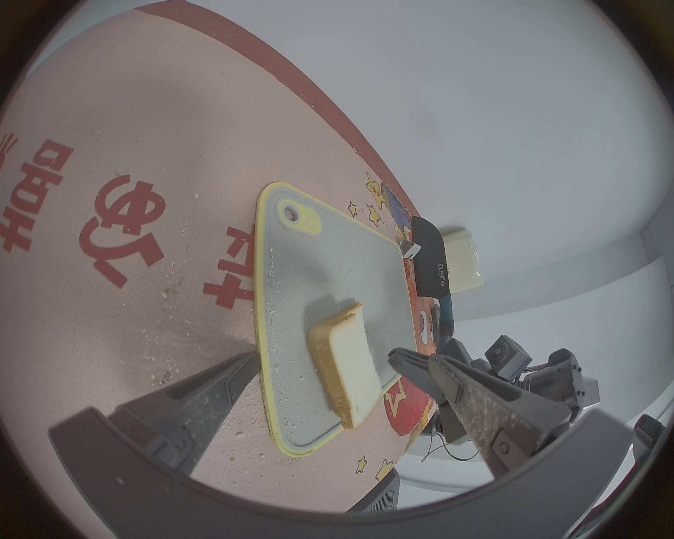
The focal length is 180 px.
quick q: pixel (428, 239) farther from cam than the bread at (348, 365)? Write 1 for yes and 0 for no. 1
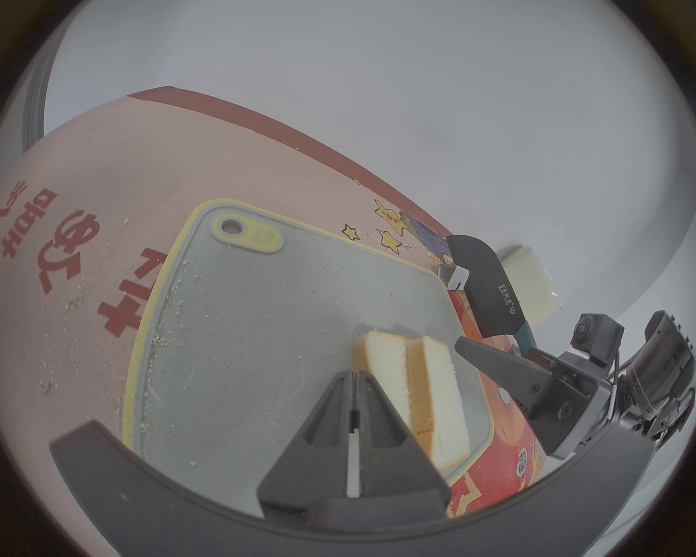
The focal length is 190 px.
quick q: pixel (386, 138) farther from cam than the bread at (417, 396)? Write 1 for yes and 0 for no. 1
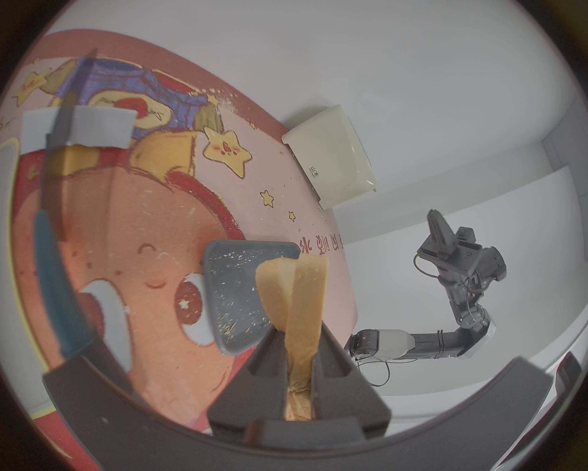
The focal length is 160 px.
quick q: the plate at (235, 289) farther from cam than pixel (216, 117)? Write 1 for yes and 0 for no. 0
